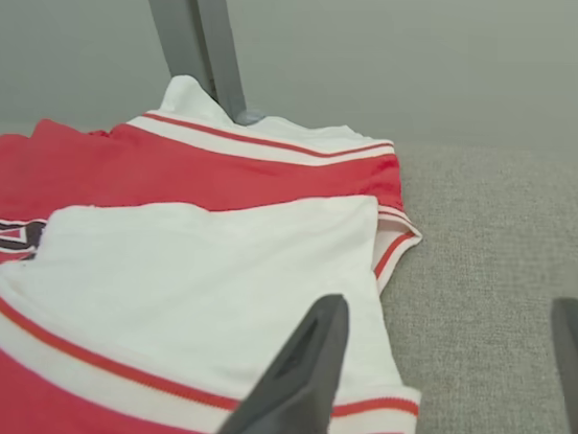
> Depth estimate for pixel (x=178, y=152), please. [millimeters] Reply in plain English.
The camera sees pixel (x=178, y=152) at a depth of 309 mm.
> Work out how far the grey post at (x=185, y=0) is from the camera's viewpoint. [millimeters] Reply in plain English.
In camera coordinates, the grey post at (x=185, y=0) has a depth of 582 mm.
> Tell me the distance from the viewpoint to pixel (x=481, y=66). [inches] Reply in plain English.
Looking through the camera, pixel (x=481, y=66) is about 21 in away.
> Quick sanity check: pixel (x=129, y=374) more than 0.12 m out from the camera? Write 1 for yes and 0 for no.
1
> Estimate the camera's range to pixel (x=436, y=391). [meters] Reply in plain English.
The distance between the lens and pixel (x=436, y=391) is 0.17 m.
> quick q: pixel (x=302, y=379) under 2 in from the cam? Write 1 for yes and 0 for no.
0
